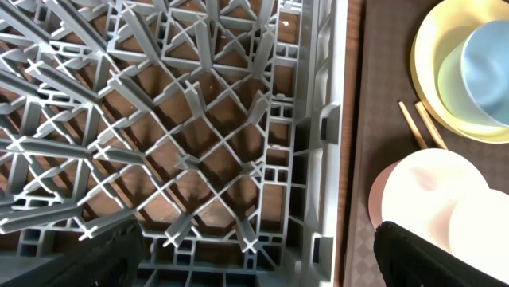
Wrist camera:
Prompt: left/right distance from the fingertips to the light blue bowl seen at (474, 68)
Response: right: 0.26 meters

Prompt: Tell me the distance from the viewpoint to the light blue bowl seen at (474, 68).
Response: about 0.31 meters

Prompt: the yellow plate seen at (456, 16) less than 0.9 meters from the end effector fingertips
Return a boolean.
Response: true

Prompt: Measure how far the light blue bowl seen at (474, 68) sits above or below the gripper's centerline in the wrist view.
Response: up: 0.02 meters

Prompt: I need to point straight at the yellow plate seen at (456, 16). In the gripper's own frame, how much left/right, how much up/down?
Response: right: 0.25 meters / up: 0.07 meters

